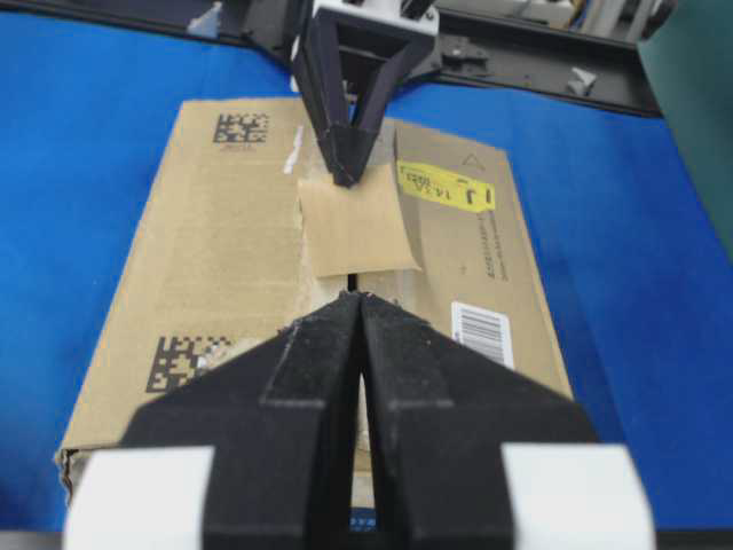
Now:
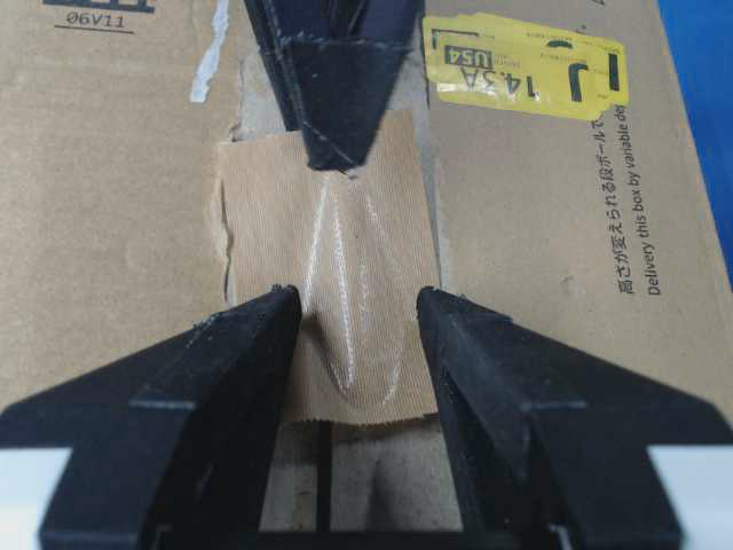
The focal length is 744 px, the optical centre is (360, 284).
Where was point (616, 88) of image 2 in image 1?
[489, 202]
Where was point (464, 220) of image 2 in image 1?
[413, 237]
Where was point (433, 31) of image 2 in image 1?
[401, 167]
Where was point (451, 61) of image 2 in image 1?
[410, 179]
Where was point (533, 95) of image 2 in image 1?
[449, 198]
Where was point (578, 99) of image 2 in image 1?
[471, 203]
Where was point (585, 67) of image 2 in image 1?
[474, 192]
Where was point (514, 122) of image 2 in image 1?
[438, 206]
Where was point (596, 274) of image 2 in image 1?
[477, 267]
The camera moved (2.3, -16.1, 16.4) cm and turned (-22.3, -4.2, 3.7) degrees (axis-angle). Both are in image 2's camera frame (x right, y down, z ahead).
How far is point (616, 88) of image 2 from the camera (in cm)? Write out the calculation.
Same point in image 1: (489, 202)
Lens distortion: small
Without the rotation = (489, 202) rotated by (22.3, 4.2, -3.7) degrees = (551, -138)
Disparity in y = -138 - 88 = -226 px
Pixels from centre = -138 - 284 = -422 px
Depth = (focal length · move down - pixels from centre · move ahead) / disparity = (744 · (-16.1) - (-422) · 16.4) / (-226) = (-11978.4 - (-6920.8)) / (-226) = -5057.6 / (-226) = 22.4 cm
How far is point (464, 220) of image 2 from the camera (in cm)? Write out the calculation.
Same point in image 1: (413, 237)
Lens distortion: small
Without the rotation = (413, 237) rotated by (22.3, 4.2, -3.7) degrees = (464, -85)
Disparity in y = -85 - 220 = -305 px
Pixels from centre = -85 - 284 = -369 px
Depth = (focal length · move down - pixels from centre · move ahead) / disparity = (744 · (-16.1) - (-369) · 16.4) / (-305) = (-11978.4 - (-6051.6)) / (-305) = -5926.8 / (-305) = 19.4 cm
